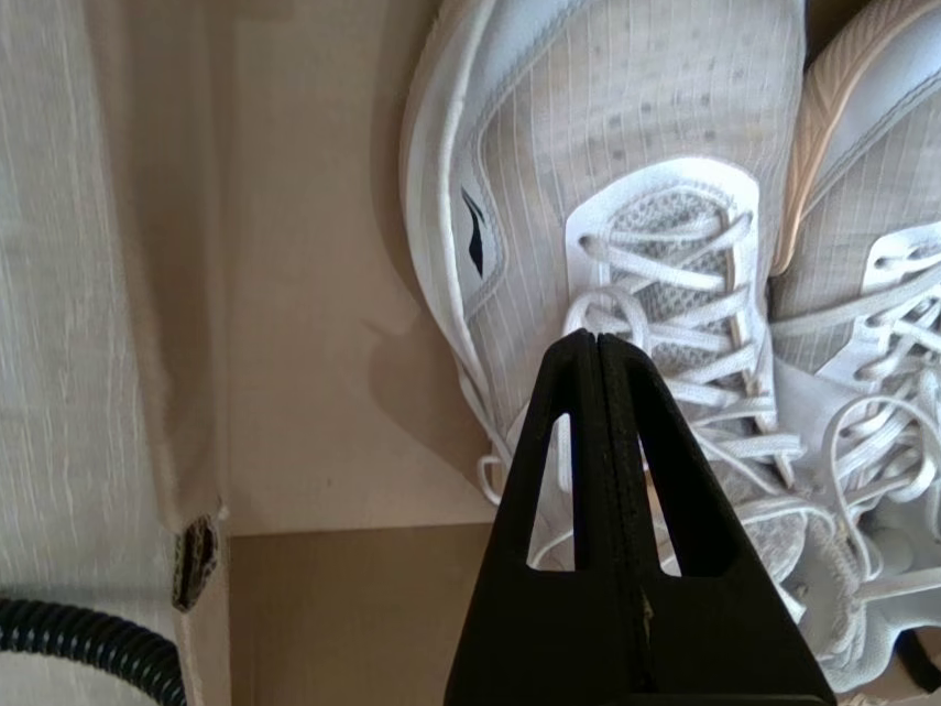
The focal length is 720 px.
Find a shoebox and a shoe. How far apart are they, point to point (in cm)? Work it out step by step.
Shoebox: at (319, 443), depth ≈ 30.3 cm
Shoe: at (603, 107), depth ≈ 14.3 cm
Gap in the image plane ≈ 12.9 cm
Depth gap = 30.3 − 14.3 = 16.0 cm
Straight-line distance = √(gap in the image plane² + depth gap²) = √(12.9² + 16.0²) = 20.6 cm
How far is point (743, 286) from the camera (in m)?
0.168
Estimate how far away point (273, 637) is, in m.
0.291
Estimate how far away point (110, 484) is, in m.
0.299
